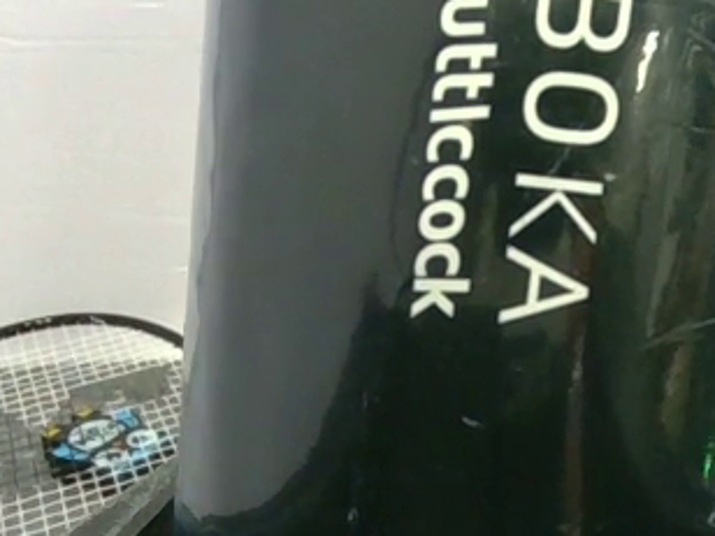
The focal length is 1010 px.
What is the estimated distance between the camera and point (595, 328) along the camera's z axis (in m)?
0.080

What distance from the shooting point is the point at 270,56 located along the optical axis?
0.087m

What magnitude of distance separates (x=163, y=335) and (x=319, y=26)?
0.591m

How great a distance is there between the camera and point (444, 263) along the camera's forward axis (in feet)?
0.263

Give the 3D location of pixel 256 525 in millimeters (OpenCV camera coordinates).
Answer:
(-9, 23, 91)

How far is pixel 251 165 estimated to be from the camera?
0.293 ft

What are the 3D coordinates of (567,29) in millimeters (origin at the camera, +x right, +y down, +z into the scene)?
(16, -18, 77)

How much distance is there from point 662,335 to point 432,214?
2.1 centimetres

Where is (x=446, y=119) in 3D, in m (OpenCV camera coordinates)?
(0.007, -0.011, 0.079)

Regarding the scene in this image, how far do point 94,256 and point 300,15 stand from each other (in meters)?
0.623

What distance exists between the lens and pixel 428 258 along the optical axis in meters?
0.080

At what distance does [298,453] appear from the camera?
0.286 ft

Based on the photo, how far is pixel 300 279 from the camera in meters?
0.086

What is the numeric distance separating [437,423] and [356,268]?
0.047 feet

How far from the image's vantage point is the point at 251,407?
9.0 centimetres

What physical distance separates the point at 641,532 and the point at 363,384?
2.7cm

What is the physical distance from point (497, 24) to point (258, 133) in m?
0.023

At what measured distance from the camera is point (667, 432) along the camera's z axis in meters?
0.083
